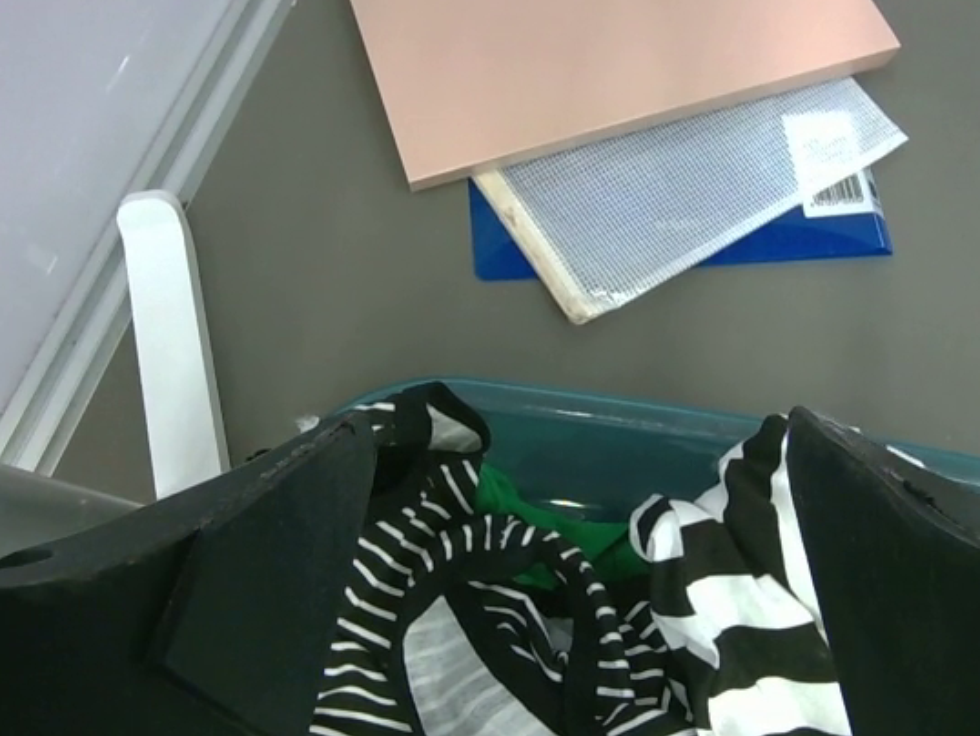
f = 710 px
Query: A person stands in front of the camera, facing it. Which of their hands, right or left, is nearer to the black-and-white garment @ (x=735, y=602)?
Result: Left
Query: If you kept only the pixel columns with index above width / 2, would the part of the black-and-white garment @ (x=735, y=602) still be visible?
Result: Yes
